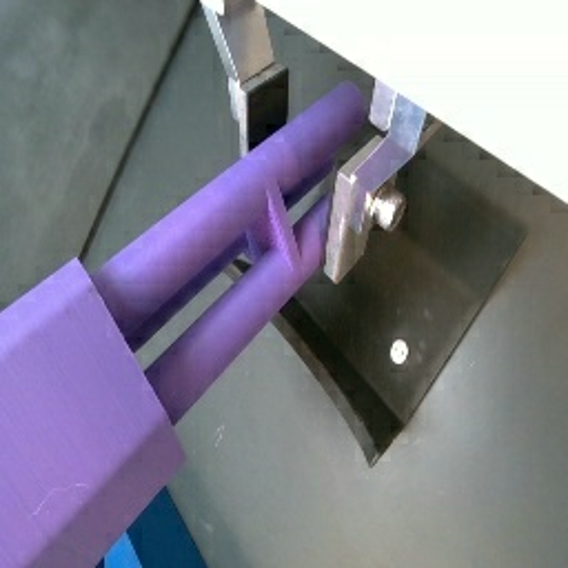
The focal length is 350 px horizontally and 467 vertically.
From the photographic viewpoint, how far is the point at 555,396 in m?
0.182

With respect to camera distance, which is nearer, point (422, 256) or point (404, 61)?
point (404, 61)

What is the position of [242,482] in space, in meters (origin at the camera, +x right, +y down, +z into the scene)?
(-0.026, 0.113, 0.266)

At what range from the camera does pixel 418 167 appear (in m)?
0.225

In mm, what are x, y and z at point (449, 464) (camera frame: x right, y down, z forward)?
(101, 78, 202)

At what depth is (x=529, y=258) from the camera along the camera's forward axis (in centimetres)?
19.3

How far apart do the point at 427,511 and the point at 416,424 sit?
38 mm

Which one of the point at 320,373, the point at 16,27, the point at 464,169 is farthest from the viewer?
the point at 16,27

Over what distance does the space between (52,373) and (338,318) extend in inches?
7.16

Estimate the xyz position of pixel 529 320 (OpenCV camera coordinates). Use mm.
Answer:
(140, 14, 191)

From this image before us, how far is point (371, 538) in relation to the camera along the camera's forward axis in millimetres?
218

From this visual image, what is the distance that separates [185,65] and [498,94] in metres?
0.340

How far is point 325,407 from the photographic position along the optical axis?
0.242m

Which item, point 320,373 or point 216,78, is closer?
point 320,373

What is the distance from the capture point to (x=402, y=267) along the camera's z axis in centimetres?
21.9

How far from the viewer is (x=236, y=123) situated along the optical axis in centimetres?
30.5

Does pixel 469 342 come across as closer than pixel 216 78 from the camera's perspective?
Yes

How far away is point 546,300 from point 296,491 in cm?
17.9

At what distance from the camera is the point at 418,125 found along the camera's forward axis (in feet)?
0.335

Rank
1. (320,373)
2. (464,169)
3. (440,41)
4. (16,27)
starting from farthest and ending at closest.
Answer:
(16,27) → (464,169) → (320,373) → (440,41)

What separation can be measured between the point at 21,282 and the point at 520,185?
463 millimetres

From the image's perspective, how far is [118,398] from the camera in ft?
0.277
